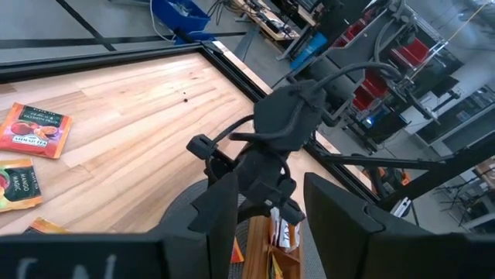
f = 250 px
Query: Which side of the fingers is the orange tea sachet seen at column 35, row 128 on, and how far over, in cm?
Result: 29.0 left
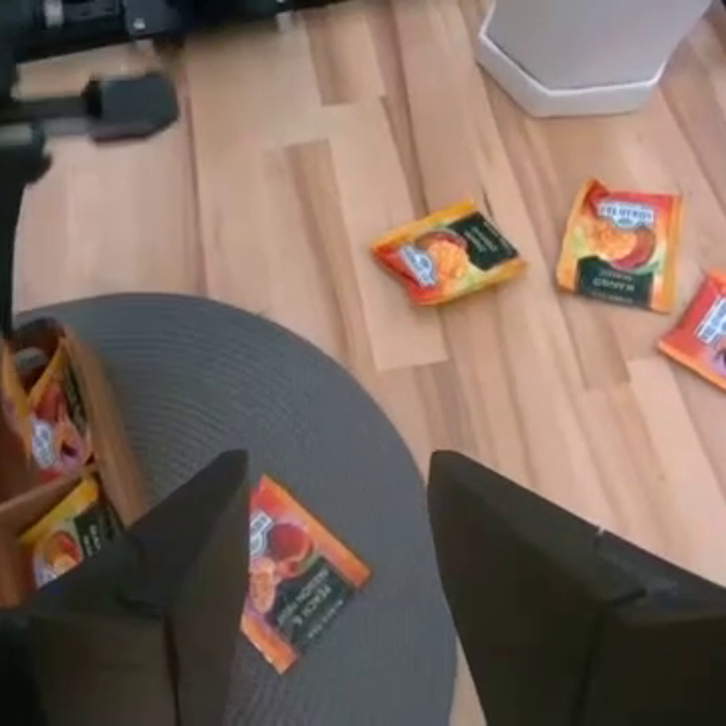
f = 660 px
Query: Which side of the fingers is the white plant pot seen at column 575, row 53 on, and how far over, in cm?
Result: 16.4 right
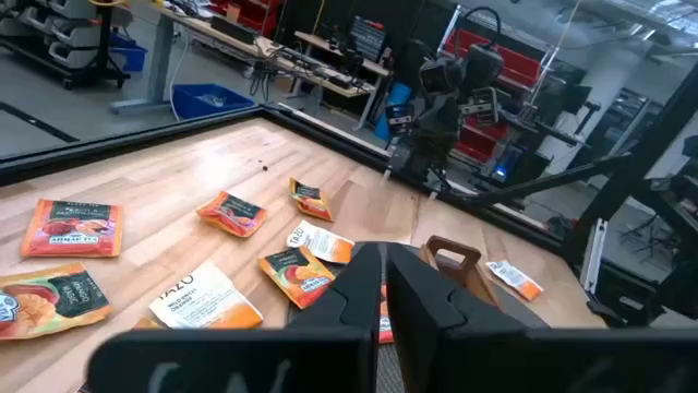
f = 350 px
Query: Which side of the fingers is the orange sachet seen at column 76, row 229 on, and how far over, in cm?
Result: 25.0 left
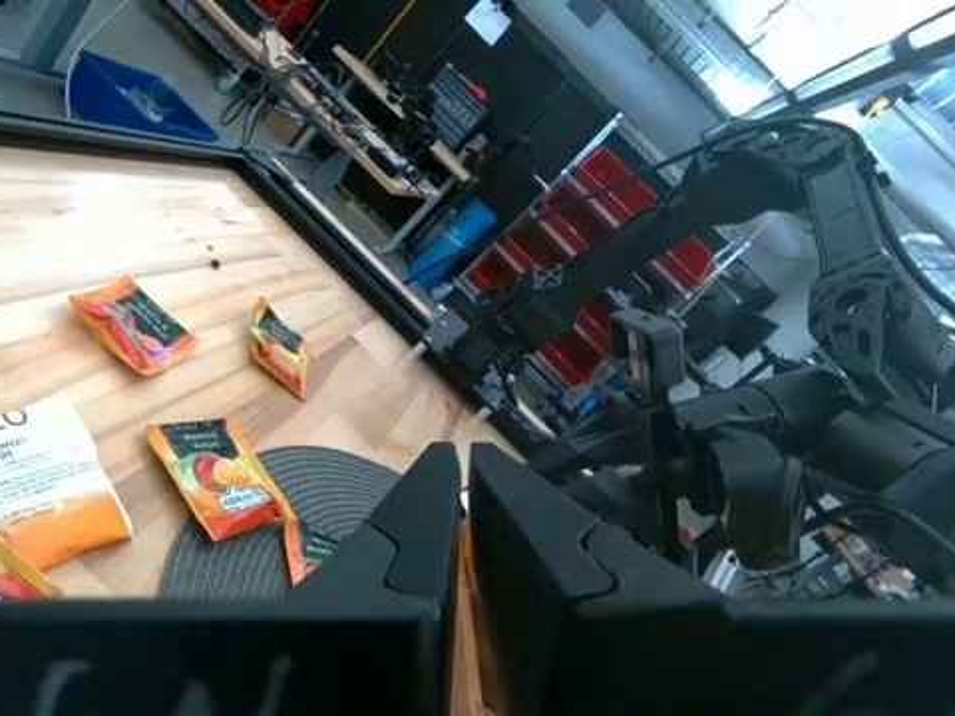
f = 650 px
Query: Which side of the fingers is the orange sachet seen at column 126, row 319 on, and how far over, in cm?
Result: 18.8 left
